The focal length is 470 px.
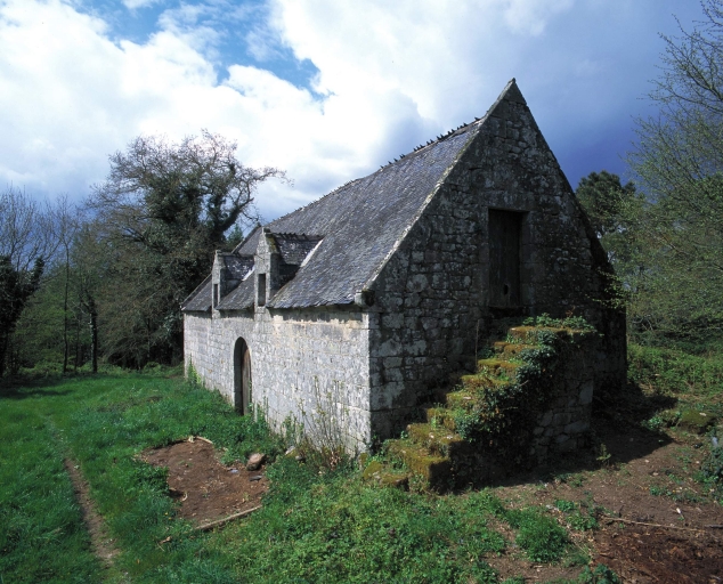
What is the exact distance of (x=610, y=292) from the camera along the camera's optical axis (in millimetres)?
9859

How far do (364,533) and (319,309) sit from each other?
410 cm

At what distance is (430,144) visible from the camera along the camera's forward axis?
11.2 meters

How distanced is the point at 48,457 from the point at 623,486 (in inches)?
408

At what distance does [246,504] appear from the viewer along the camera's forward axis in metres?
7.34

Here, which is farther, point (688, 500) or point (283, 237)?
point (283, 237)

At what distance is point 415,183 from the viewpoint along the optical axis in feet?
31.6

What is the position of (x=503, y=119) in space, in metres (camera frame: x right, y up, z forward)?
(2.63, 3.20, 8.74)

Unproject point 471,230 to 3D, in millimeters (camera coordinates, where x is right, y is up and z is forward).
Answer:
(1928, 1069, 8266)

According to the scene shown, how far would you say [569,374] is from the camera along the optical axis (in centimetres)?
732

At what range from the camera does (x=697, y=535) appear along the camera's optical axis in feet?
17.1

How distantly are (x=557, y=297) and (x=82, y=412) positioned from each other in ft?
43.3

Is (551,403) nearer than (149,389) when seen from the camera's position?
Yes

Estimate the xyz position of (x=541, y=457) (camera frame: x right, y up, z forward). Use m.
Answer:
(2.71, -2.50, 7.11)

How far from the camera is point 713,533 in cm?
530

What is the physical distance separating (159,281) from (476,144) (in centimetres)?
2018

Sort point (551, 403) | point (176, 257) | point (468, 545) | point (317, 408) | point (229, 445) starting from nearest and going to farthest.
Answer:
point (468, 545), point (551, 403), point (317, 408), point (229, 445), point (176, 257)

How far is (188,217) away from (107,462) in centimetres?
1895

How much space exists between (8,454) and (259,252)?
6.51 m

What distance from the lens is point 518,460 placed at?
22.5 feet

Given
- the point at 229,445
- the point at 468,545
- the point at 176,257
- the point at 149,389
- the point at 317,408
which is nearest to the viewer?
the point at 468,545

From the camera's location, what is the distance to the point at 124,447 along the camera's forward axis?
10.2 meters
